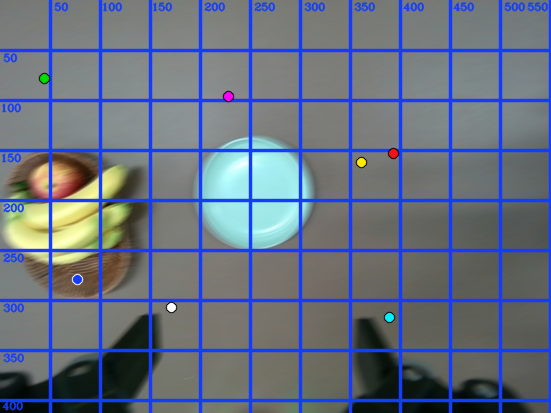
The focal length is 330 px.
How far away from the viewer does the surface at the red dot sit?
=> ~58.6 cm
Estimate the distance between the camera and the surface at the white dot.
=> ~66.3 cm
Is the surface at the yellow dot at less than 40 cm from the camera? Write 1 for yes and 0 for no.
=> 0
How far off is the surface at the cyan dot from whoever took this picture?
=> ~65.0 cm
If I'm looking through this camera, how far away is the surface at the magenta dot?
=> ~57.7 cm
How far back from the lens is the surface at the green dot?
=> ~58.0 cm
